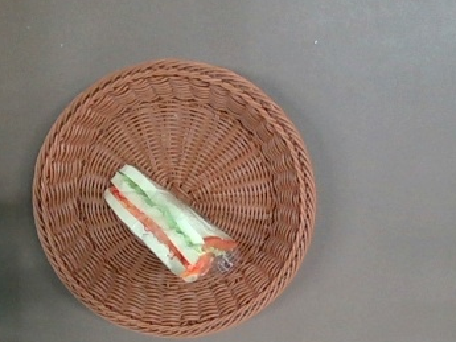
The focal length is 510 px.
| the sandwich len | 16 centimeters |
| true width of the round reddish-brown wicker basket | 29 centimeters |
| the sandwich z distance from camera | 49 centimeters |
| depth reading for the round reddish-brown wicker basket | 56 centimeters |
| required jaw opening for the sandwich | 6 centimeters |
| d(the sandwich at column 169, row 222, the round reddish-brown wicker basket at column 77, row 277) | 14 centimeters |
